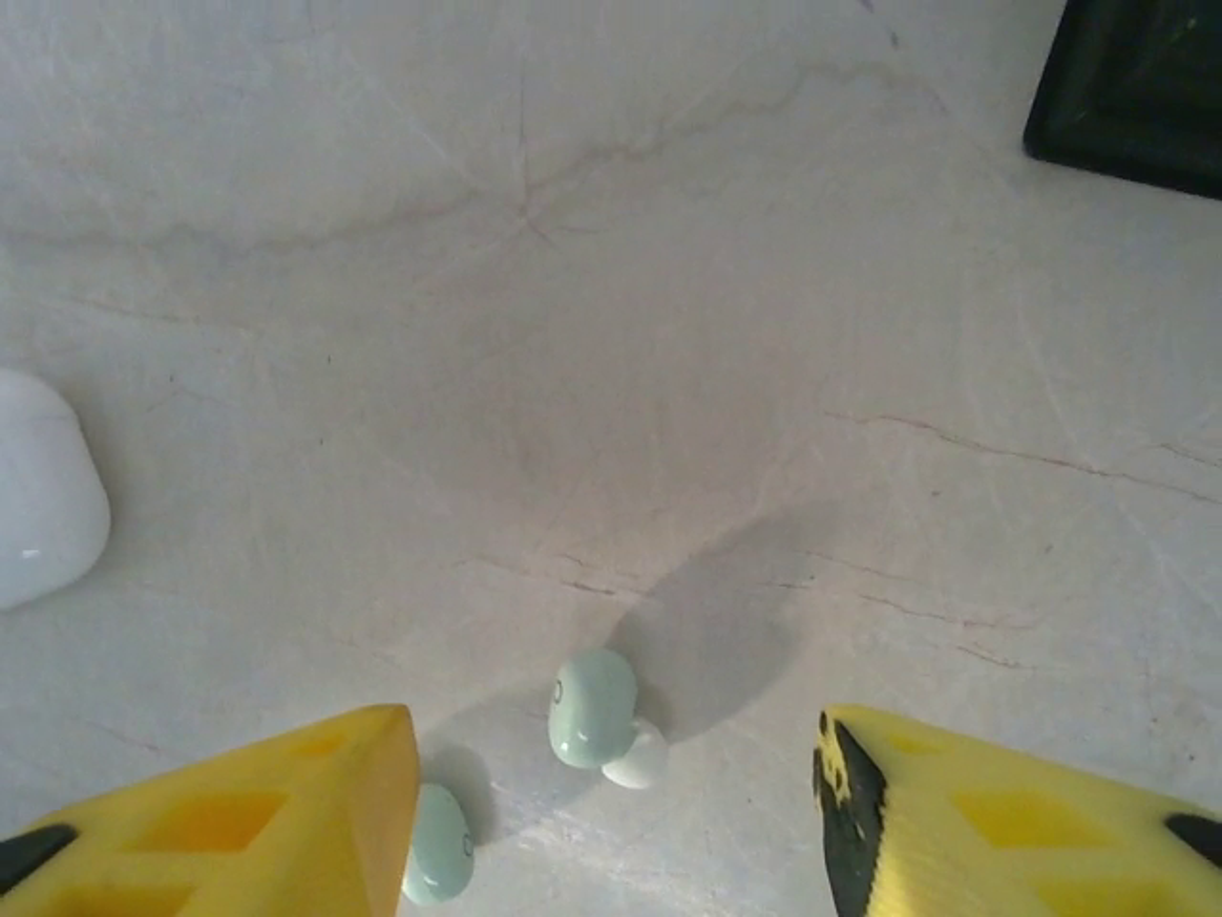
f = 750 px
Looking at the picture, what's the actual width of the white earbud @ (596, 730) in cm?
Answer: 1.6 centimeters.
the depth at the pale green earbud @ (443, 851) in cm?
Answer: 14.0 centimeters.
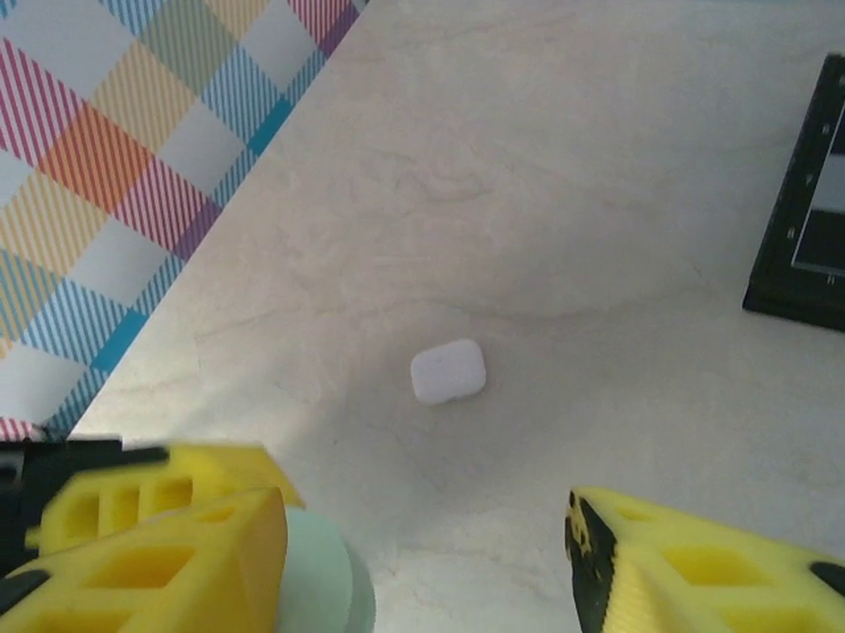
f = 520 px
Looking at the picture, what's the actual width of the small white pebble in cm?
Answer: 5.8 centimeters.
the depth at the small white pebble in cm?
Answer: 40.0 centimeters.
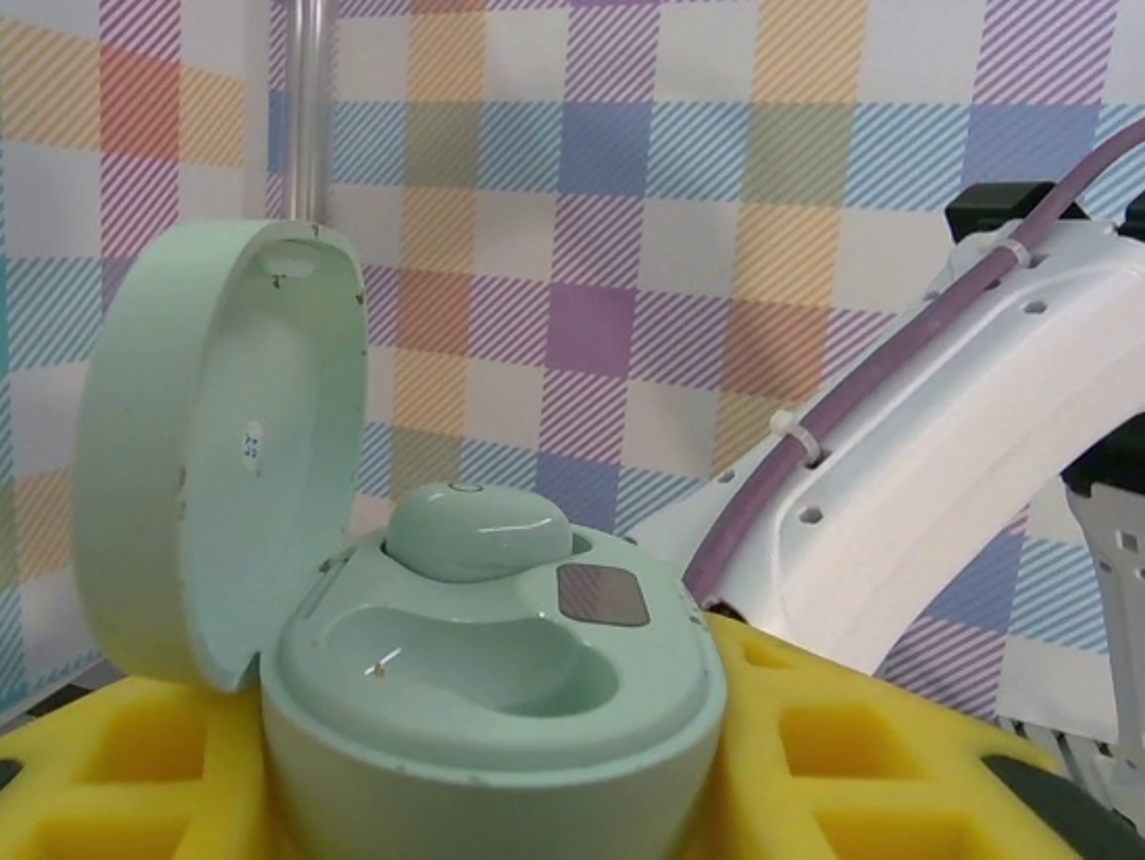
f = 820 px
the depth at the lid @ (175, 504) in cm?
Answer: 5.7 centimeters.
